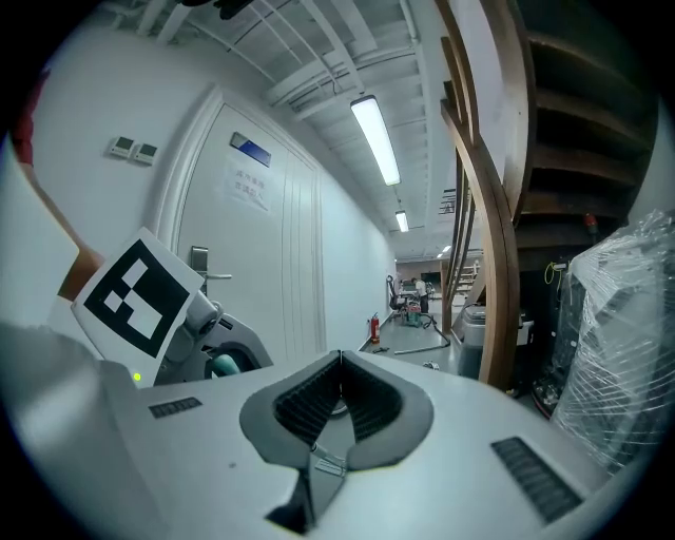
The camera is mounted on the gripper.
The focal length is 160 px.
**Question:** Estimate the camera's range to the point at <416, 278>.
**Answer:** It's roughly 3.91 meters from the lens.

**Question:** Estimate the camera's range to the point at <420, 207>.
**Answer:** It's roughly 3.12 meters from the lens.

**Question:** Estimate the camera's range to the point at <330, 152>.
**Answer:** It's roughly 1.64 meters from the lens.

**Question:** Estimate the camera's range to the point at <315, 186>.
**Answer:** It's roughly 1.34 meters from the lens.

**Question:** Estimate the camera's range to the point at <406, 193>.
**Answer:** It's roughly 2.64 meters from the lens.

**Question:** Estimate the camera's range to the point at <353, 296>.
**Answer:** It's roughly 1.90 meters from the lens.

**Question:** How far apart are the point at <406, 193> and the point at <420, 207> in real space, point to point?
**Answer:** Looks like 0.71 meters.

**Question:** how far away is the point at <315, 186> from the point at <330, 152>
**Answer:** approx 0.71 meters

